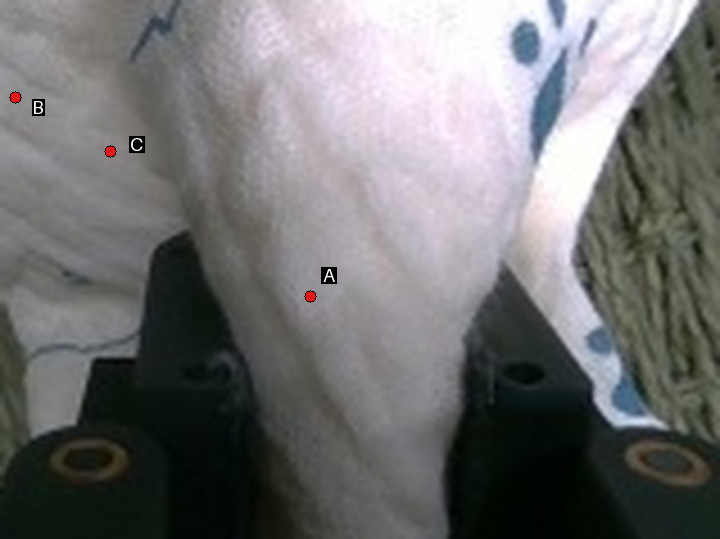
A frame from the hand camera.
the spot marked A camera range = 77 mm
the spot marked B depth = 90 mm
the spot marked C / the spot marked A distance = 28 mm
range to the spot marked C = 91 mm
